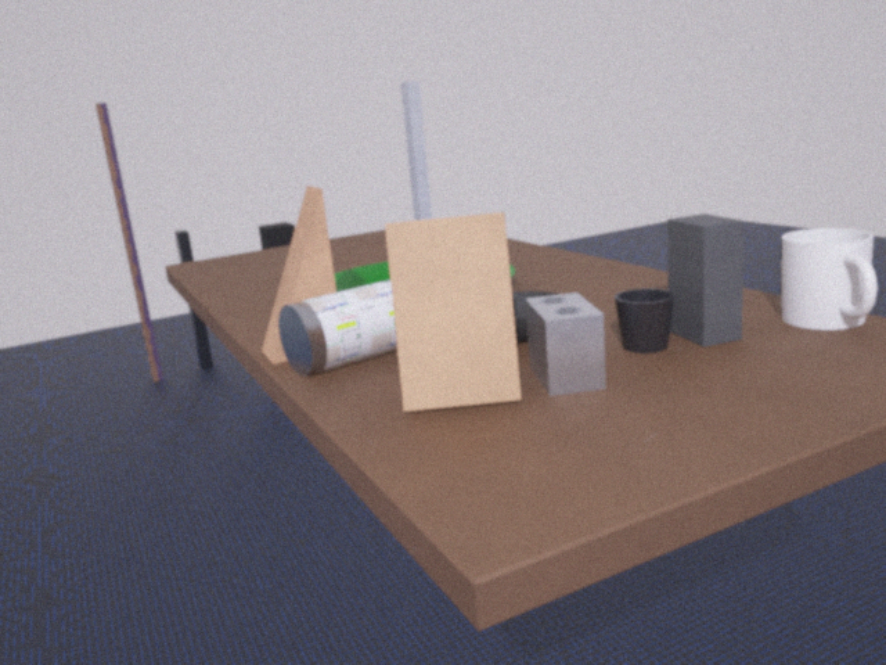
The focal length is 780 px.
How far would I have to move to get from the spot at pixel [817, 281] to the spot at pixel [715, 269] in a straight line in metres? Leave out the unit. 0.100
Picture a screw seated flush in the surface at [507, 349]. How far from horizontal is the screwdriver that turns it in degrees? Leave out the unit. 12
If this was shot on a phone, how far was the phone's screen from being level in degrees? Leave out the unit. 74
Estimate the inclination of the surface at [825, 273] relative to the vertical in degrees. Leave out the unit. 1
